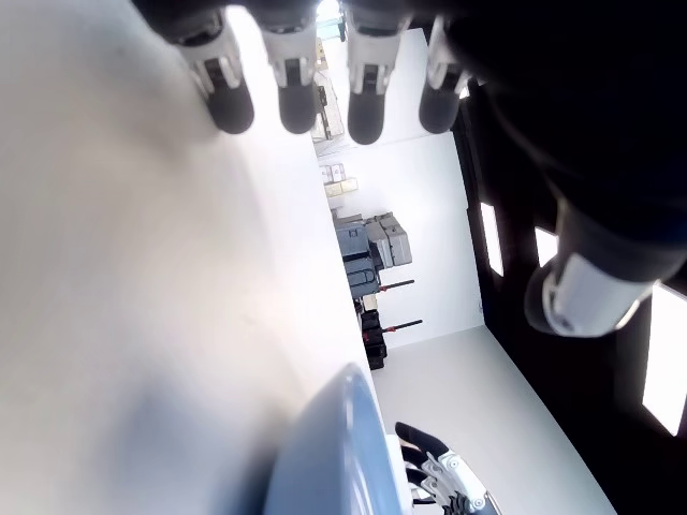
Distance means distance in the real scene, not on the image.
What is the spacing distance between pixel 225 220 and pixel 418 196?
377.2 cm

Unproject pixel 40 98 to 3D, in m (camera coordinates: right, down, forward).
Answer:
(-0.044, -0.024, 0.049)

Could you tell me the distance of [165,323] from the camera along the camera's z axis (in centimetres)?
8.1

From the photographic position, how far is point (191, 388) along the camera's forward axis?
0.282ft

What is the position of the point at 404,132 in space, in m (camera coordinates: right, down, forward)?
(0.522, -1.123, 3.637)

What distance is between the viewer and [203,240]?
109 millimetres

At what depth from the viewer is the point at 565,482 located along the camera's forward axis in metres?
2.349

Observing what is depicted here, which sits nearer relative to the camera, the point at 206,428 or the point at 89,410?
the point at 89,410

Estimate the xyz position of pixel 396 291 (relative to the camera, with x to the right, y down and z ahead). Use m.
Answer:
(0.491, 0.228, 4.037)

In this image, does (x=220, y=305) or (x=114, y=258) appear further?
(x=220, y=305)

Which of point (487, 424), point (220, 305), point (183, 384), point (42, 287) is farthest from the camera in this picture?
point (487, 424)

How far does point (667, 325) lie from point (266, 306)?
2430 mm

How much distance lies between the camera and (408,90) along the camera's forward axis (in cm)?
350.4

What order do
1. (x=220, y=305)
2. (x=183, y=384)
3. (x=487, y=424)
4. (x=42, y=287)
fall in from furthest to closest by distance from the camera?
1. (x=487, y=424)
2. (x=220, y=305)
3. (x=183, y=384)
4. (x=42, y=287)

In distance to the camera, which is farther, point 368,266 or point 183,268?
point 368,266

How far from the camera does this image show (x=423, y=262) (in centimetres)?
396.4

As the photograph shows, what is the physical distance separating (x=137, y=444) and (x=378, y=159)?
3767mm

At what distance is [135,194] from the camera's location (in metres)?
0.077

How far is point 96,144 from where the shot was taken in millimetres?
65

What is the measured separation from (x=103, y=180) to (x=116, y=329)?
2.5cm

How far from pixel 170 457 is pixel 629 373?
2.822m

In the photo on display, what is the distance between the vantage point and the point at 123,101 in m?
0.076

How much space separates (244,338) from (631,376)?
2790mm
